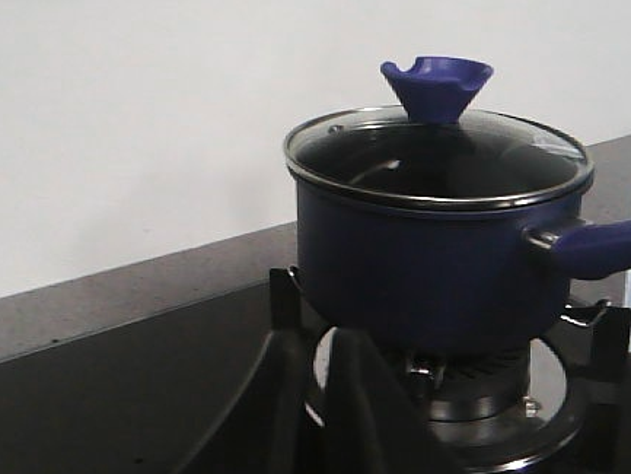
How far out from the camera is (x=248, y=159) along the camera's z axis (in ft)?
2.067

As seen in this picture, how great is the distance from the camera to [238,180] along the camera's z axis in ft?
2.074

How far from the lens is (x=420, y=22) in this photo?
674 millimetres

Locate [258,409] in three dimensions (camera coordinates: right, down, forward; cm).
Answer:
(-0.7, 2.0, 8.6)

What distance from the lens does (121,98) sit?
549 millimetres

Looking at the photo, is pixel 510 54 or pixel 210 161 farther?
pixel 510 54

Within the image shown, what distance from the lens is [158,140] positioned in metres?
0.578

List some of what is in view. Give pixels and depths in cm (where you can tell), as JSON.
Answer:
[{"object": "glass lid", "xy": [439, 149]}, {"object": "blue knob", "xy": [436, 86], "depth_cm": 35.4}, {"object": "pot", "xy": [436, 253], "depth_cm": 33.6}]

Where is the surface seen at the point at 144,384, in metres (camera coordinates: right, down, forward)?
(-0.106, 0.091, 0.458)

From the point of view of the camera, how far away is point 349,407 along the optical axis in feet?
0.292

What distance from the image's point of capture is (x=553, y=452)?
1.270 feet

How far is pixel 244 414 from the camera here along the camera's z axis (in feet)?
0.277

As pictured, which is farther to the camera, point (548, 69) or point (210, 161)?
point (548, 69)

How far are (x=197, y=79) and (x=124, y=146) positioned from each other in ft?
0.261

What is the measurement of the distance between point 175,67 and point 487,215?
330 millimetres

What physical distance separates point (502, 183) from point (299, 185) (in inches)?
4.10

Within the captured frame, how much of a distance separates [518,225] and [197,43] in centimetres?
33.6
